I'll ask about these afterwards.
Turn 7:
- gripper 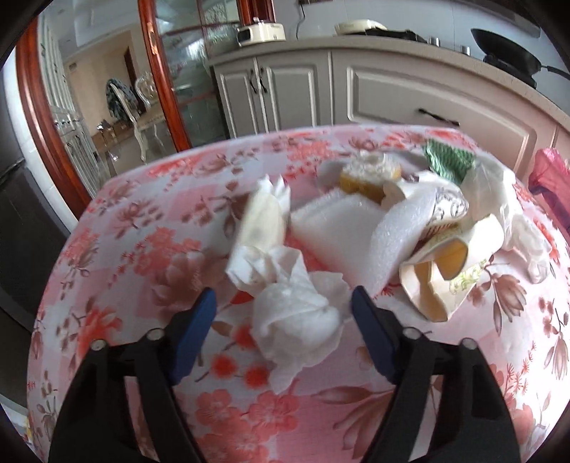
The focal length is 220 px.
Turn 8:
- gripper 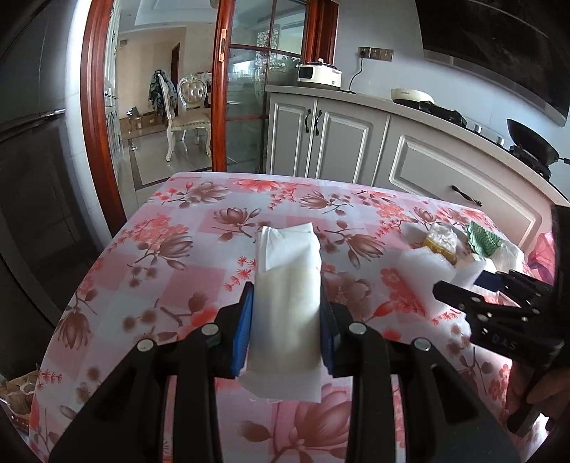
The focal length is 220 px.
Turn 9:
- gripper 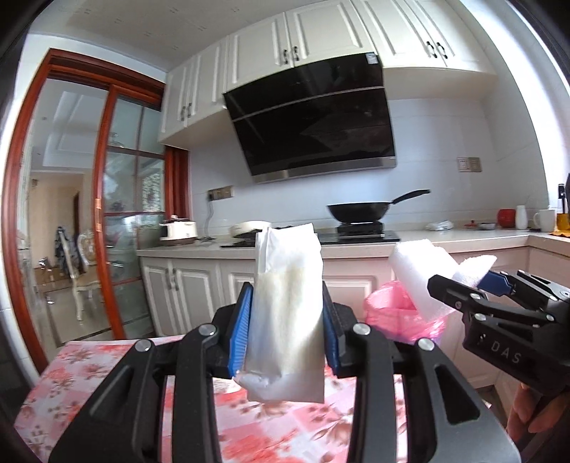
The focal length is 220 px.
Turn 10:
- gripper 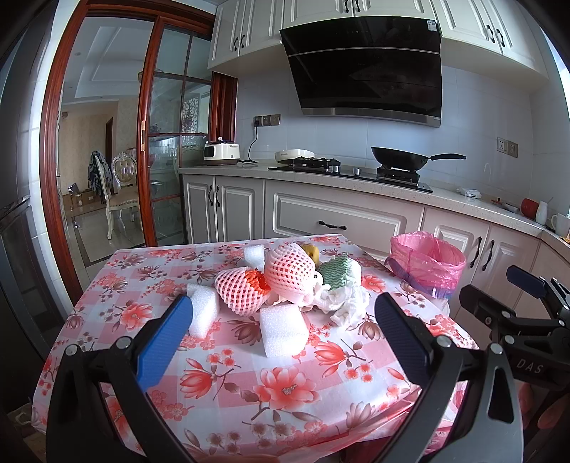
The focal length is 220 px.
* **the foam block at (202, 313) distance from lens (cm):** 31.7
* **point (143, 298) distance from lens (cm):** 38.9
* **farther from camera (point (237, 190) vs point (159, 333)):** point (237, 190)
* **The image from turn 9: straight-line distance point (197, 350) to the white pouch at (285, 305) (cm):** 4.9
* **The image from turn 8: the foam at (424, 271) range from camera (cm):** 20.3
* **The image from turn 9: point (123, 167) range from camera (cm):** 130.8
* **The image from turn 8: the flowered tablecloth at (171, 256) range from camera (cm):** 22.5
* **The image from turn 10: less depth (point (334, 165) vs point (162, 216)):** point (334, 165)
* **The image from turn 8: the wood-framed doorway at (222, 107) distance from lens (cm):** 109.6
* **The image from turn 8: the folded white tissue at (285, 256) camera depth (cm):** 11.6
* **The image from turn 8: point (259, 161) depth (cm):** 157.6
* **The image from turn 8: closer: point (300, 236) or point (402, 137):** point (300, 236)
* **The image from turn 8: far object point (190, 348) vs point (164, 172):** point (164, 172)
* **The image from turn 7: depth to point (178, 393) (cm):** 10.2
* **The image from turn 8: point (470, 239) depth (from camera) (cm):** 28.4
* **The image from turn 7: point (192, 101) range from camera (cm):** 112.8
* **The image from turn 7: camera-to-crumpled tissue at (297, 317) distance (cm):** 9.4
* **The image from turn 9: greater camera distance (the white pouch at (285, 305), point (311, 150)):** point (311, 150)
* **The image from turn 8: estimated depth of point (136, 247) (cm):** 23.0
